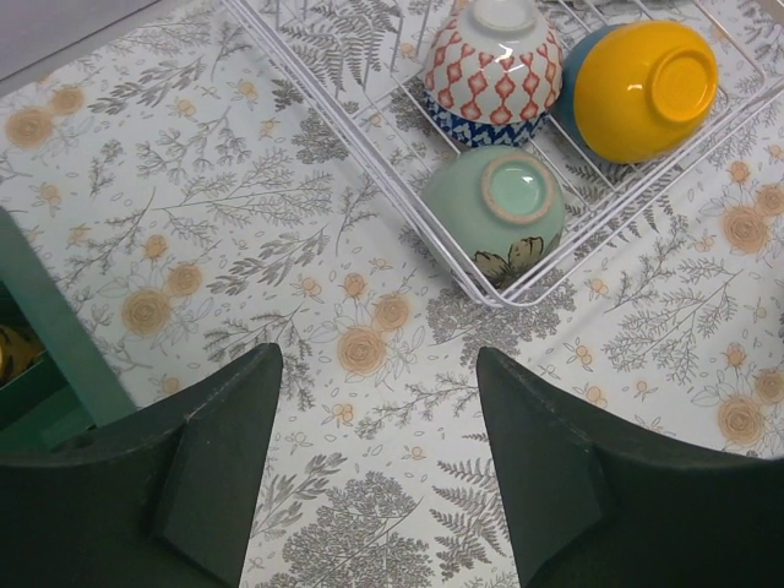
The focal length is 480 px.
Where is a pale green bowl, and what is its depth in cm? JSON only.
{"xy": [496, 199], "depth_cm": 33.8}
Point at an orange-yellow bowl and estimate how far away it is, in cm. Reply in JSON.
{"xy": [646, 86], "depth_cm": 35.0}
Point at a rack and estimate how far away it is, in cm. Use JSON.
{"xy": [331, 45], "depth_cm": 45.0}
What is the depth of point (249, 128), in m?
0.431
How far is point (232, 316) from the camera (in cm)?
40.1
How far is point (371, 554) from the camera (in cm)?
37.2
